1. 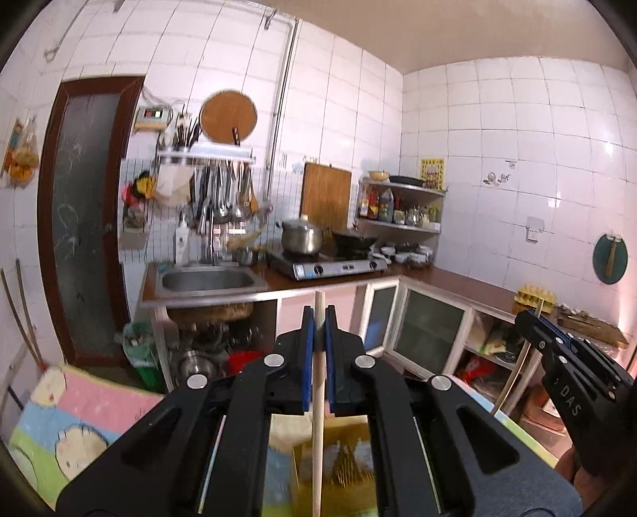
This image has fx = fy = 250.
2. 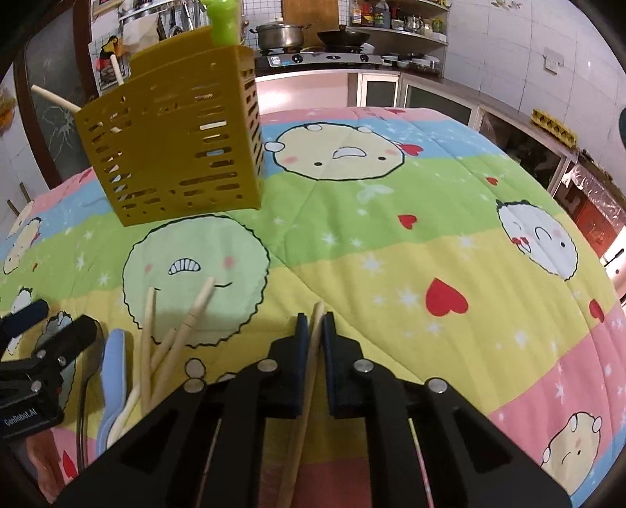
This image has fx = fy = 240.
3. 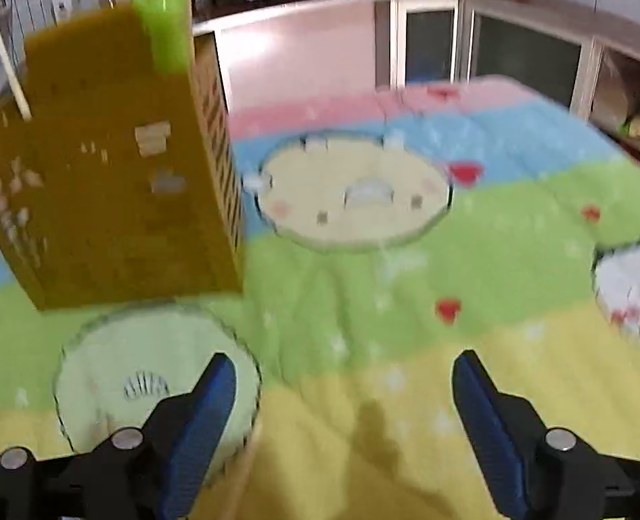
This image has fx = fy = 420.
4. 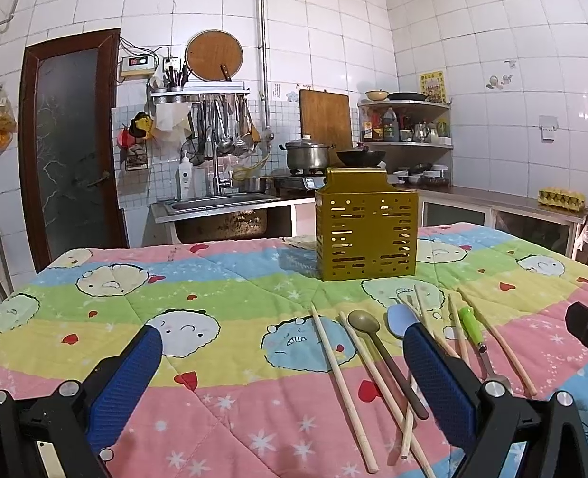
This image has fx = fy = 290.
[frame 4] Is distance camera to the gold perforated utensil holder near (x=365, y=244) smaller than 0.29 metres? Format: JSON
{"answer": false}

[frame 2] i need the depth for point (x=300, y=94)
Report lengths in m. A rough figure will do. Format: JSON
{"answer_m": 1.0}

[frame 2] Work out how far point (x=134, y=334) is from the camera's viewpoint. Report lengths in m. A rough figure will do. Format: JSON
{"answer_m": 0.1}

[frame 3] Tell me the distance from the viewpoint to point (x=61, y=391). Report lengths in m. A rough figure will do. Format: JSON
{"answer_m": 0.2}

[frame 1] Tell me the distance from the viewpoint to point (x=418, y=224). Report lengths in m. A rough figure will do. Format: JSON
{"answer_m": 1.9}

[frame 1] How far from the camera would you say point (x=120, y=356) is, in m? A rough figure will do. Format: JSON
{"answer_m": 1.1}

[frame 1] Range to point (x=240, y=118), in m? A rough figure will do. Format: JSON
{"answer_m": 1.3}

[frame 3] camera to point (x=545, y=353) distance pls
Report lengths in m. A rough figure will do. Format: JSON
{"answer_m": 0.2}

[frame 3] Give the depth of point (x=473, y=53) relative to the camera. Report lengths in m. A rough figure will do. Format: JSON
{"answer_m": 1.3}

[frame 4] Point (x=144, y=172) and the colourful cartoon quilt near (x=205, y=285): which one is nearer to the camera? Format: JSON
{"answer": "colourful cartoon quilt near (x=205, y=285)"}

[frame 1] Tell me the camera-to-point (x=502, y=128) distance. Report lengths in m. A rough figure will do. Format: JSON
{"answer_m": 1.3}

